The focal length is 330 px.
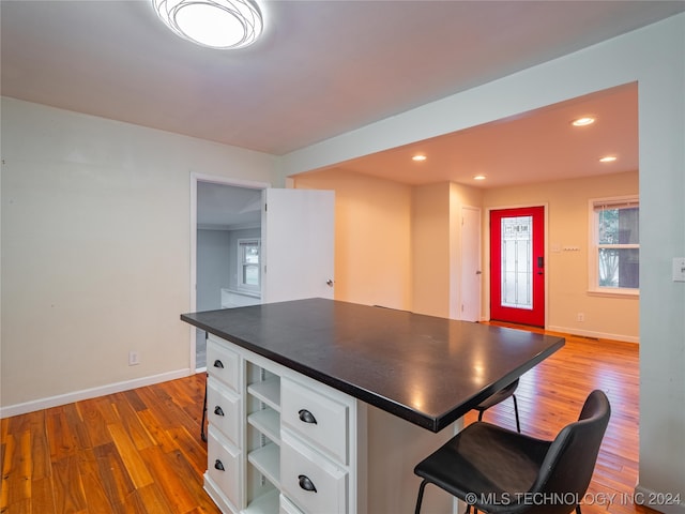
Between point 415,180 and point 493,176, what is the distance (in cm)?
111

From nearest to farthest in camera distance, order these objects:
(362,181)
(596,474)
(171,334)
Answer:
(596,474) < (171,334) < (362,181)

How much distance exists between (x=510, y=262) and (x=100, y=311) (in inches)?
228

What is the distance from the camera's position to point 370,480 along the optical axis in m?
1.08

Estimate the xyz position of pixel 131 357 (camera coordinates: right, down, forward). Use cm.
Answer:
(-192, 91, 303)

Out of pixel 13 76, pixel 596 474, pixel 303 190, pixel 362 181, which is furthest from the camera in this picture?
pixel 362 181

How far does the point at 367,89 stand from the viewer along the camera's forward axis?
2.34 meters

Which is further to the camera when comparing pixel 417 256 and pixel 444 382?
pixel 417 256

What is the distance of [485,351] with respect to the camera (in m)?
1.24

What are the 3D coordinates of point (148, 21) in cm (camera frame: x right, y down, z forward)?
(-96, -116, 165)

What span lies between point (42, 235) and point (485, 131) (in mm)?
3801

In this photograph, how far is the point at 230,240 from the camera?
7.38 metres

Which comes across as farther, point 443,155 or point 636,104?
point 443,155

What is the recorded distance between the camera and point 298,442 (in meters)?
1.14

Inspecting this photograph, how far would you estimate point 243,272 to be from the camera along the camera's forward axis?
699cm

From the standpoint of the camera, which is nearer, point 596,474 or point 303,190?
point 596,474

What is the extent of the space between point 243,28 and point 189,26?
255 mm

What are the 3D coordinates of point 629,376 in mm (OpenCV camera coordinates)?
(2827, 1174, 3273)

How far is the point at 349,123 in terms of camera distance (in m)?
2.97

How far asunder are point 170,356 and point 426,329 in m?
2.71

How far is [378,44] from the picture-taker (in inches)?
72.4

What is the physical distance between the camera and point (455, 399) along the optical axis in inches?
32.6

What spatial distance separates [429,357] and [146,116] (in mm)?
2986
